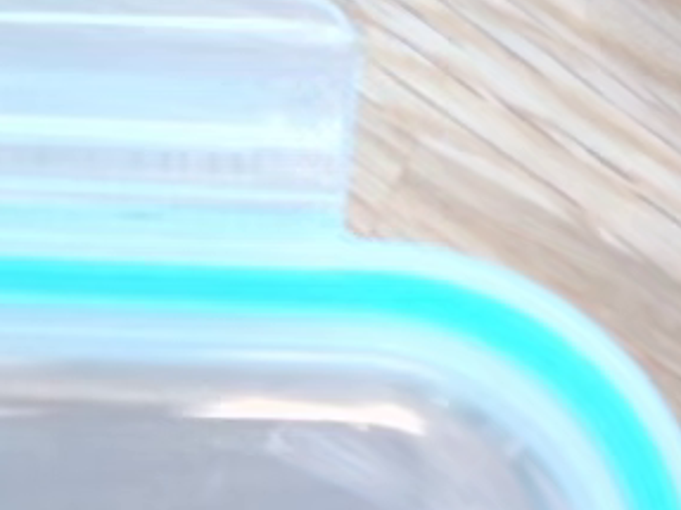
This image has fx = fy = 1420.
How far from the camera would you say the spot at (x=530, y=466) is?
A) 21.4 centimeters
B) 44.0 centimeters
A)
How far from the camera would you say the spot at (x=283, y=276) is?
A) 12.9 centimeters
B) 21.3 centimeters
B)
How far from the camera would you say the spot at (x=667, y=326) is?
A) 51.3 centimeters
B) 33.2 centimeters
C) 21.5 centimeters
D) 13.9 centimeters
C)
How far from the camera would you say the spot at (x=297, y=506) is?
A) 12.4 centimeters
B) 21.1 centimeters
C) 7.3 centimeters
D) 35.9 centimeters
B)
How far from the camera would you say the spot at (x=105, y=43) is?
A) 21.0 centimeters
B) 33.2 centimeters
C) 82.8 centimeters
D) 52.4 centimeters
A)
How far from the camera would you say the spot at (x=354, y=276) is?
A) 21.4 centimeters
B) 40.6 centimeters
A)
